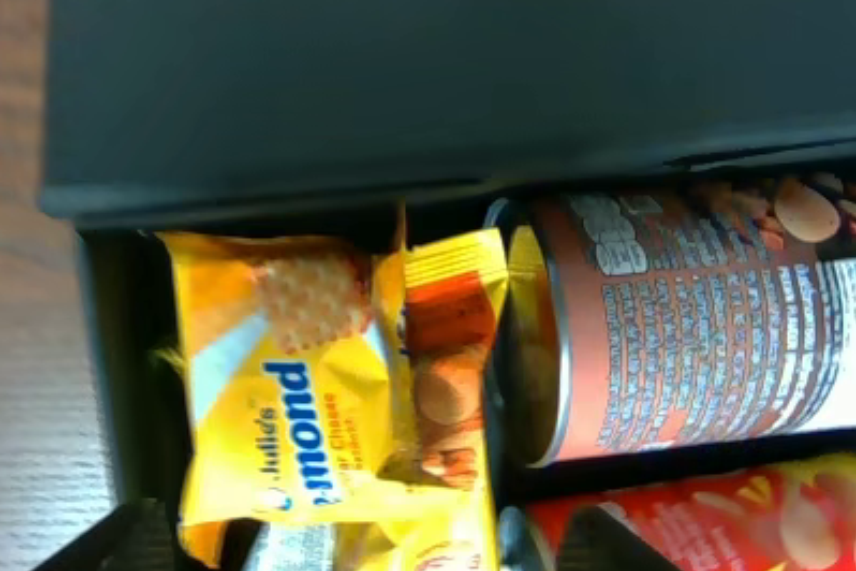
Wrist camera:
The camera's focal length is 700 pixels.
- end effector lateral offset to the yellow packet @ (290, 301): Left by 0.5 in.
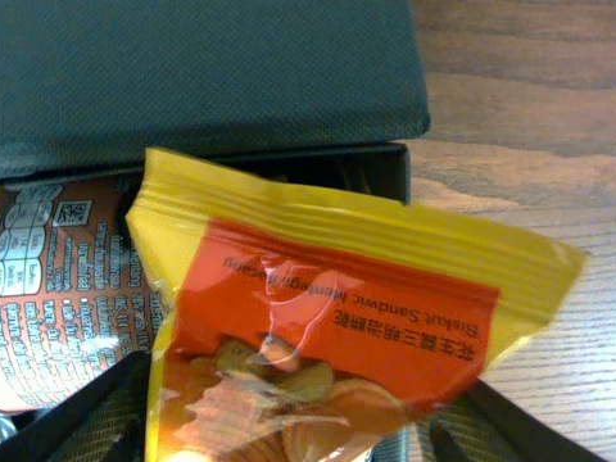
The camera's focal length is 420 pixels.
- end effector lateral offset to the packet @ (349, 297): Right by 0.5 in.
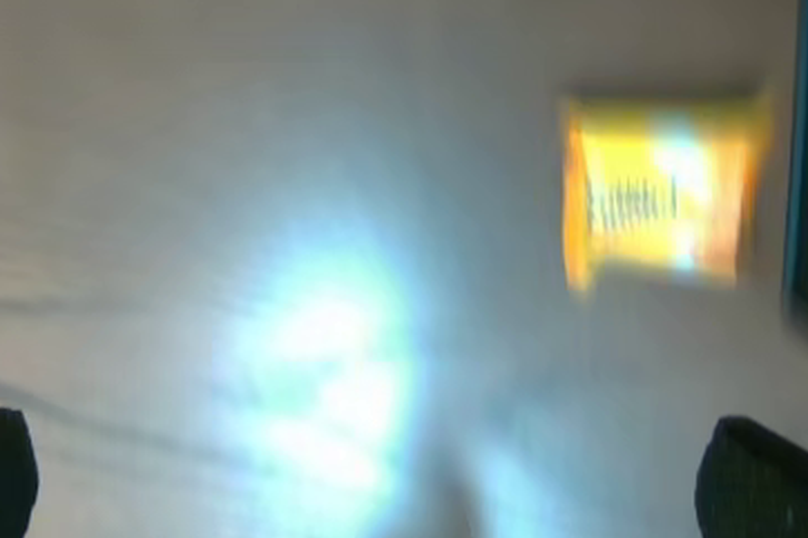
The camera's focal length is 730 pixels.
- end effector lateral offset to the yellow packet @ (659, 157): Right by 4.2 in.
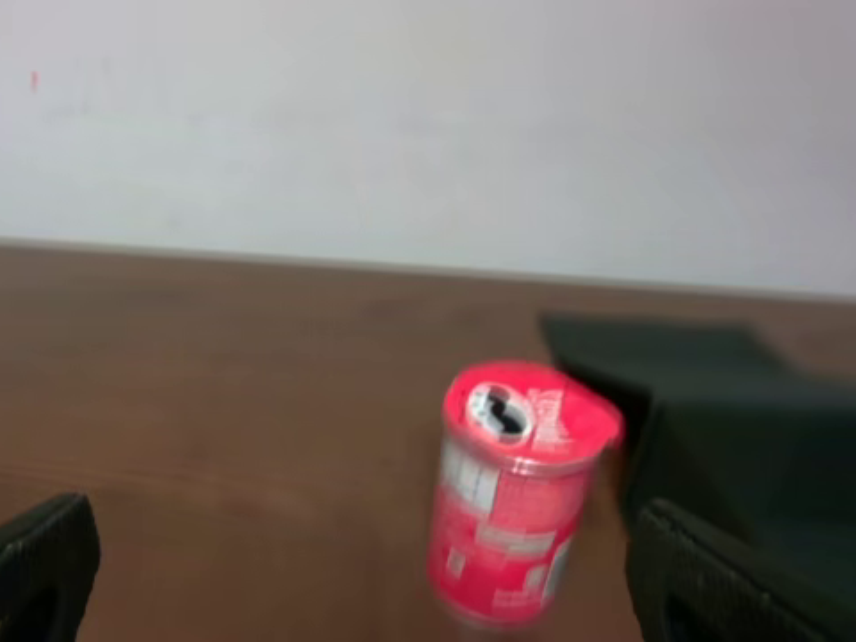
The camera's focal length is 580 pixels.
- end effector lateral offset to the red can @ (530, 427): Right by 2.8 in.
